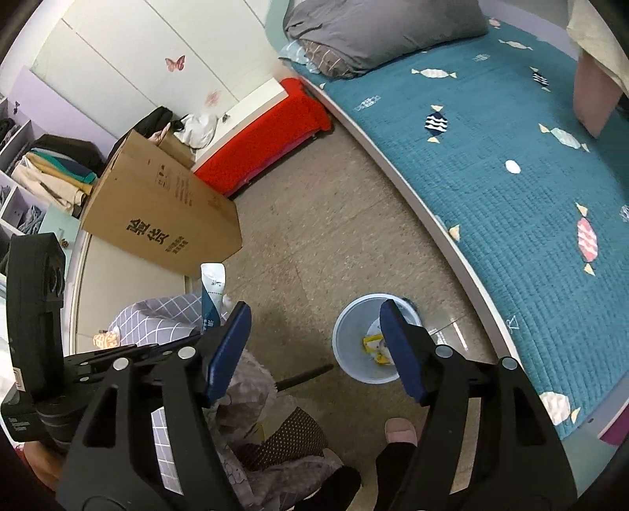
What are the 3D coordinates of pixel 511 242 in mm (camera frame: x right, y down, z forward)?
(389, 1, 366)

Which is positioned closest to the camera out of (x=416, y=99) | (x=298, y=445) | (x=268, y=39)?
(x=298, y=445)

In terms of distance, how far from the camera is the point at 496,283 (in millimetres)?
361

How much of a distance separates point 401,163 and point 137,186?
0.974m

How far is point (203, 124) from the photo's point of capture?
3.884 ft

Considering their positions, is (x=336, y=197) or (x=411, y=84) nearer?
(x=411, y=84)

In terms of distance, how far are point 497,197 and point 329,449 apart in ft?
3.147

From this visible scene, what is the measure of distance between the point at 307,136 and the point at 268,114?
0.278 meters

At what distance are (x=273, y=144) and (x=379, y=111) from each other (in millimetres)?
758

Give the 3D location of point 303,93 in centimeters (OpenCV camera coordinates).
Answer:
(-6.6, -77.7, 109.9)

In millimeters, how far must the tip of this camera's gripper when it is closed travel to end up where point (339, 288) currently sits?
860

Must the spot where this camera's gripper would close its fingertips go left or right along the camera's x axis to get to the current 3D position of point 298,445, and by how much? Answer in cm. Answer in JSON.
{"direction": "left", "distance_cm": 4.9}

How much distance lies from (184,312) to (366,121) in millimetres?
744

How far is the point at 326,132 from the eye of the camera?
4.500 feet

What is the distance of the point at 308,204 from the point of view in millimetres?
1218

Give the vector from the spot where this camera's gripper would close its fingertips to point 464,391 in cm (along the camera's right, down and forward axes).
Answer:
(4.4, 0.9, -7.6)

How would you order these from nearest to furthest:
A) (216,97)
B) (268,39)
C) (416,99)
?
(416,99) < (268,39) < (216,97)

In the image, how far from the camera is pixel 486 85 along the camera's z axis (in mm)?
516

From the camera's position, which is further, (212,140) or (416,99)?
(212,140)

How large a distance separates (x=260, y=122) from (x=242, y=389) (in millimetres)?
1187

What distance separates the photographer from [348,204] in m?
1.106

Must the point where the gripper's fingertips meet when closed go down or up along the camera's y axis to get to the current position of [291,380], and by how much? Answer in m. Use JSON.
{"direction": "down", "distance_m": 0.357}

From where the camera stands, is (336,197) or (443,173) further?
(336,197)

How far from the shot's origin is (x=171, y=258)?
117.3cm

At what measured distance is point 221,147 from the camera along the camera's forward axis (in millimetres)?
1189

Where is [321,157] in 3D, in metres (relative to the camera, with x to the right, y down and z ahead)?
(0.031, -0.474, 1.308)

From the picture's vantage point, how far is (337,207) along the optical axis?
1.128 m
